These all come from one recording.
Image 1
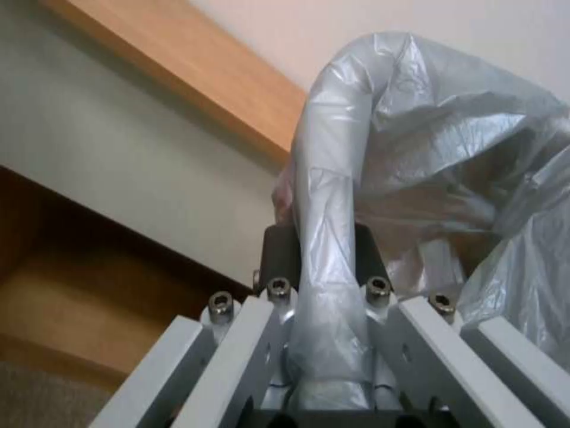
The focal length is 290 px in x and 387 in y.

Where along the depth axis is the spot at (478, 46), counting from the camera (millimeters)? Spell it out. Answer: Six hundred twelve millimetres
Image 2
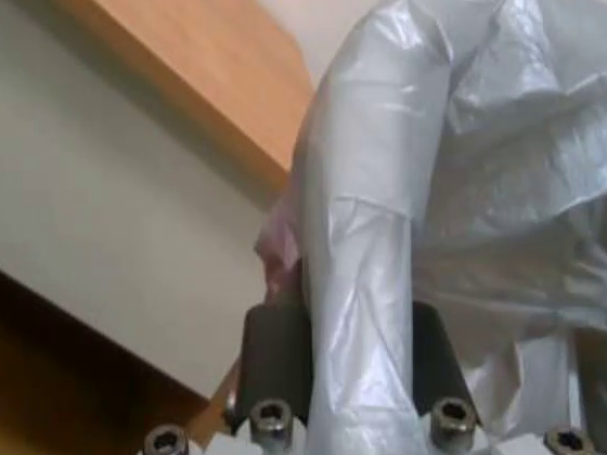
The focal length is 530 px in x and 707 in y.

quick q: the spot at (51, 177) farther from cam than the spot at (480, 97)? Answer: Yes
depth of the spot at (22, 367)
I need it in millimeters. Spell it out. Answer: Five hundred sixty-nine millimetres
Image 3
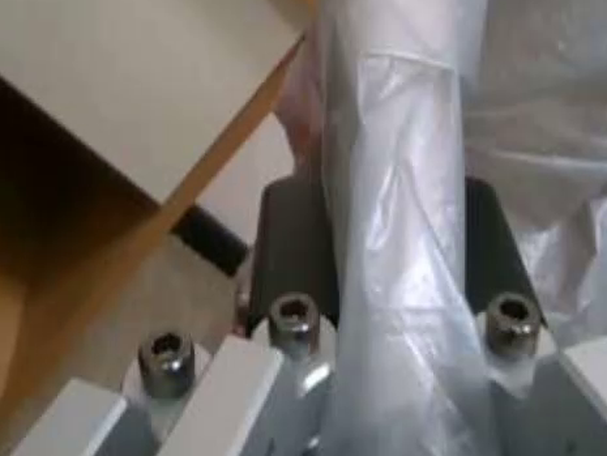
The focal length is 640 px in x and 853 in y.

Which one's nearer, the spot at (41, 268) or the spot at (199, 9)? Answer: The spot at (199, 9)
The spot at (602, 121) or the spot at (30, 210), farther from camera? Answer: The spot at (30, 210)
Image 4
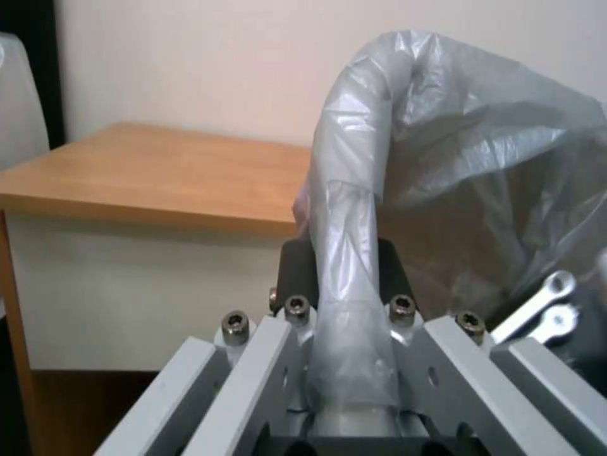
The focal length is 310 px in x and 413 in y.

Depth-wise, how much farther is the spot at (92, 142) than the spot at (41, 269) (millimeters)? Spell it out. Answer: One hundred forty-four millimetres
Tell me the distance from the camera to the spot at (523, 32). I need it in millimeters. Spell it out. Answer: Six hundred forty-one millimetres
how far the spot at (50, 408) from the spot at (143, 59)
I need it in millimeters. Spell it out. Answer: Four hundred thirty-nine millimetres
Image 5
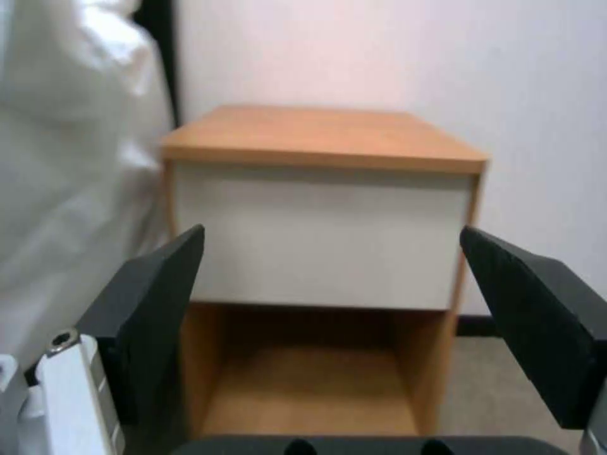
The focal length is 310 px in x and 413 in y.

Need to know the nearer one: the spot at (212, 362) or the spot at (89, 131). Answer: The spot at (89, 131)
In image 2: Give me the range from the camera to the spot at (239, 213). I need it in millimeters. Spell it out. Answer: Three hundred forty-seven millimetres
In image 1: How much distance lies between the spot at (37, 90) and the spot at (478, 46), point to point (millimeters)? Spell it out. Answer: Seven hundred fifty-two millimetres
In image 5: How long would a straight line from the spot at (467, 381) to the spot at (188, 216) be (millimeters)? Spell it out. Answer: Six hundred ninety-five millimetres
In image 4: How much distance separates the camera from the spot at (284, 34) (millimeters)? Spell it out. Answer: Five hundred eighty-three millimetres
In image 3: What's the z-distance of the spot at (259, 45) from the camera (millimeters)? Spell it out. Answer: Three hundred forty-four millimetres
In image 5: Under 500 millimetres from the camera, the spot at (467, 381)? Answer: No
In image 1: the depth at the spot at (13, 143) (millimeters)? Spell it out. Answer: Two hundred ninety-two millimetres
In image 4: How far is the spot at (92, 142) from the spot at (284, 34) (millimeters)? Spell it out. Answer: Three hundred fifty-four millimetres
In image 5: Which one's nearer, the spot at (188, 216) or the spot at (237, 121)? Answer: The spot at (188, 216)
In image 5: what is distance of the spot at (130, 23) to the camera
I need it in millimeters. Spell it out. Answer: Four hundred forty-five millimetres
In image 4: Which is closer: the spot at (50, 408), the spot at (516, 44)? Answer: The spot at (50, 408)
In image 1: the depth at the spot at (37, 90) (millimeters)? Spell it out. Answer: Two hundred seventy-three millimetres
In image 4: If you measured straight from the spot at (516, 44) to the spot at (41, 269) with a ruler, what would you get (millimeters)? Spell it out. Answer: Eight hundred fifty millimetres
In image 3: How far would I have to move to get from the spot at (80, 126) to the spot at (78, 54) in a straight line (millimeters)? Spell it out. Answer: Thirty-seven millimetres
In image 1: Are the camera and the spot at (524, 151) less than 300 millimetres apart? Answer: Yes
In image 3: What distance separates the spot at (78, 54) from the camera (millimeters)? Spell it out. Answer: Three hundred thirty-eight millimetres
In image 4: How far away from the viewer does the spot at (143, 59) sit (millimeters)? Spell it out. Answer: Five hundred sixty-one millimetres
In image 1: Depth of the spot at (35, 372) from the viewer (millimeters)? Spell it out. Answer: Four hundred thirty-nine millimetres
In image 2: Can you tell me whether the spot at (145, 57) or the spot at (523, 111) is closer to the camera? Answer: The spot at (523, 111)
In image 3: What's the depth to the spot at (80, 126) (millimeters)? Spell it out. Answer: Three hundred sixty-three millimetres
